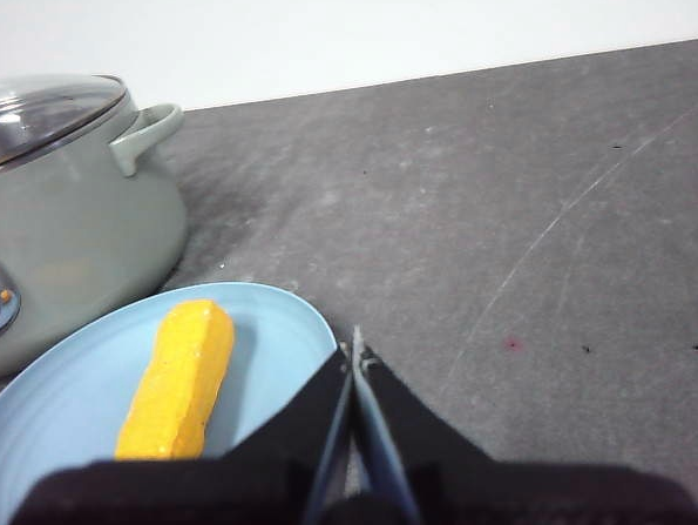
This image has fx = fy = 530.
> What's the z-distance of pixel [258, 374] from the camera?
Options: 12 inches | 8 inches | 27 inches | 18 inches
12 inches
> Say which is more distant from the camera: pixel [530, 358] or pixel [156, 246].
Options: pixel [530, 358] | pixel [156, 246]
pixel [156, 246]
> Of the two, pixel [120, 0] and pixel [78, 414], which is closest to the camera?
Options: pixel [78, 414] | pixel [120, 0]
pixel [78, 414]
> How far away does pixel [421, 456] sit from the point where this was shot?
Options: 6 inches | 3 inches | 11 inches | 21 inches
3 inches
> Find the depth of pixel [567, 302].
Options: 12 inches | 6 inches
12 inches
> Pixel [567, 302] to pixel [120, 0], how far?
Options: 29 inches | 18 inches
29 inches
